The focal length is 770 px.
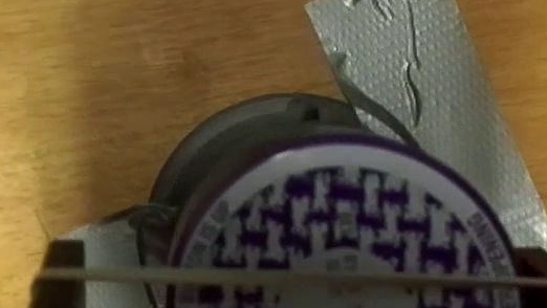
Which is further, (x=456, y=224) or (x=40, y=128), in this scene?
(x=40, y=128)

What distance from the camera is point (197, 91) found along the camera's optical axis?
0.932ft

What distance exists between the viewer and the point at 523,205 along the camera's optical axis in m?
0.29

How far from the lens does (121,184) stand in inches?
11.11

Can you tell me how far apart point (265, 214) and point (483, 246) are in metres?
0.04

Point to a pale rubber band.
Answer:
(332, 279)

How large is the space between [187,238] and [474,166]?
17.3 cm

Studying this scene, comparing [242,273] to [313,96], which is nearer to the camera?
[242,273]

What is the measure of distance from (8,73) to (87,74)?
0.099 feet

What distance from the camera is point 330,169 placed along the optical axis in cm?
14.6

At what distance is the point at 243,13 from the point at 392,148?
149 millimetres

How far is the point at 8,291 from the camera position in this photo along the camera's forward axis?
279 mm

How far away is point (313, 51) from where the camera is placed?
28.7 centimetres

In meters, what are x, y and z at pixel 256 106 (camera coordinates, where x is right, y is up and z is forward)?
(-0.007, 0.017, 0.284)

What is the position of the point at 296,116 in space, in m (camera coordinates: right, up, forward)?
(0.007, 0.013, 0.279)

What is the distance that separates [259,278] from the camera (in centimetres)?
14.2

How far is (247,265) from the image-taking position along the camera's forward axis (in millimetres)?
144
